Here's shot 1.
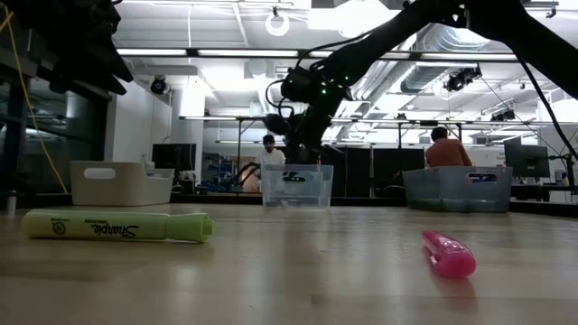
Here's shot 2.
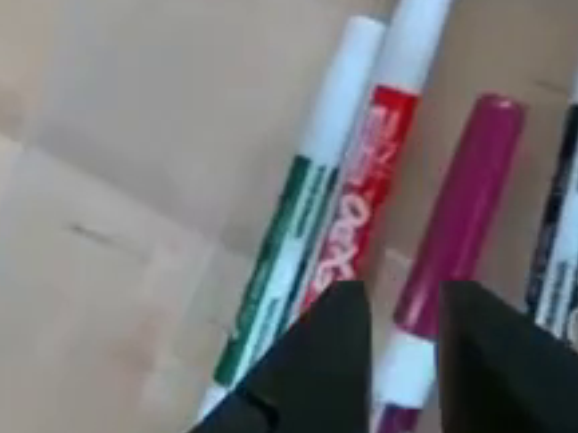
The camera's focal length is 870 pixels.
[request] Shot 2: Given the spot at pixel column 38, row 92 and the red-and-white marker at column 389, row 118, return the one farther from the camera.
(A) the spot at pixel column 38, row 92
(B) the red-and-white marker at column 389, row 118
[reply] (A)
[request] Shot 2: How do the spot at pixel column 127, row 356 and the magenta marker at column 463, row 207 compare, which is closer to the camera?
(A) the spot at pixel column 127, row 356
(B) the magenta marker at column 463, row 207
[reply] (B)
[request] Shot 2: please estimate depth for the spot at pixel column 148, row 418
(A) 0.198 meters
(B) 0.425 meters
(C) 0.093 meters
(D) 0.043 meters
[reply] (A)
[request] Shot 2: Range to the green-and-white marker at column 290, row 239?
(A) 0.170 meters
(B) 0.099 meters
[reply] (A)
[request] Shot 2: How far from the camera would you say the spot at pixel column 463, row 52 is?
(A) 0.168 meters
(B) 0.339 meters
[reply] (A)
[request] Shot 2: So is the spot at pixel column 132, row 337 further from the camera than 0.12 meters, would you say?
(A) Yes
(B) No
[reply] (A)
